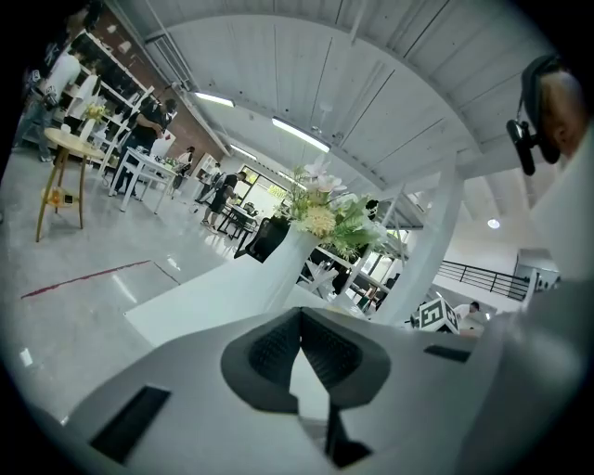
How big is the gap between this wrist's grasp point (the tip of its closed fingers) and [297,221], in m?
0.16

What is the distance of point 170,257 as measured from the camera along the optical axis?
54.06 inches

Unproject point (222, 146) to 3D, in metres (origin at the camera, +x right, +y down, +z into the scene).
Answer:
(-2.673, -3.335, 4.159)

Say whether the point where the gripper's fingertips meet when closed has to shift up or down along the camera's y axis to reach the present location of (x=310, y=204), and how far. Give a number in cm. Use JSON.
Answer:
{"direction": "up", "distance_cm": 11.6}

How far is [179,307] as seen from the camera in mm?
188

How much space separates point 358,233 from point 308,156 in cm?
369.4

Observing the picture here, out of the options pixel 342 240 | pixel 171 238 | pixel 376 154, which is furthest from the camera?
pixel 376 154

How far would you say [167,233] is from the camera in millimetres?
1720

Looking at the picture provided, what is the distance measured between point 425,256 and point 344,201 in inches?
50.66

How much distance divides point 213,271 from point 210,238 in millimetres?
2741

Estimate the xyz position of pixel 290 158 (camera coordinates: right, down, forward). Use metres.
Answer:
(-0.200, -2.431, 3.884)

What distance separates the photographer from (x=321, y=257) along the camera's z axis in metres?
2.81

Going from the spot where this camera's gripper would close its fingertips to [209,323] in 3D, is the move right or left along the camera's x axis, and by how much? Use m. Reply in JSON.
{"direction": "left", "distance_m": 0.164}

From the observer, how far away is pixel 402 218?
57.77 inches

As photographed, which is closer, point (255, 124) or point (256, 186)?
point (255, 124)

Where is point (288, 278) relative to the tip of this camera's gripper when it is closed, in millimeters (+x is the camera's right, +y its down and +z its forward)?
(-25, 28, 165)

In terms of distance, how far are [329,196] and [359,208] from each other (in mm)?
65

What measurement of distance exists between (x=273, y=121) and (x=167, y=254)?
269.9cm

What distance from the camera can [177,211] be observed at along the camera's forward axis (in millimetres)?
2675

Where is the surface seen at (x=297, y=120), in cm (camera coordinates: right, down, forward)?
(1.6, -231.5, 225.4)

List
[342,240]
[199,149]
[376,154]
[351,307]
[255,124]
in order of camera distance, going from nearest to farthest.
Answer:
[342,240] → [351,307] → [376,154] → [255,124] → [199,149]

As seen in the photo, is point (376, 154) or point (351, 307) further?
point (376, 154)

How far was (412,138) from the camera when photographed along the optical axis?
1304 millimetres

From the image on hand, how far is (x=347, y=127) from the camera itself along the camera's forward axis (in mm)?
1839

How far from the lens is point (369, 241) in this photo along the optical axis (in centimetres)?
27.5

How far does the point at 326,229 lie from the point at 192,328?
0.28 meters
